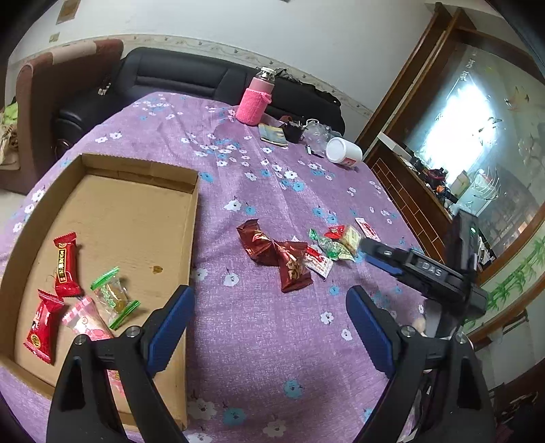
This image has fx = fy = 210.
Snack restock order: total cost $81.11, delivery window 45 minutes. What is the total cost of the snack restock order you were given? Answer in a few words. $81.11
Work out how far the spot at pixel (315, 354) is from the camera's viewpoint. around 20.9 cm
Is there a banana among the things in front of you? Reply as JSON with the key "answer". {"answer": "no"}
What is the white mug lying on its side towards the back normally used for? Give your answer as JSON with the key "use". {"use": "holding drinks"}
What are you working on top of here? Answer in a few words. a table with a purple floral cover
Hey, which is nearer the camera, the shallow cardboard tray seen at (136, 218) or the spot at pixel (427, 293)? the spot at pixel (427, 293)
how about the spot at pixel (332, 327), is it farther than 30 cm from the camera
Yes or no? no
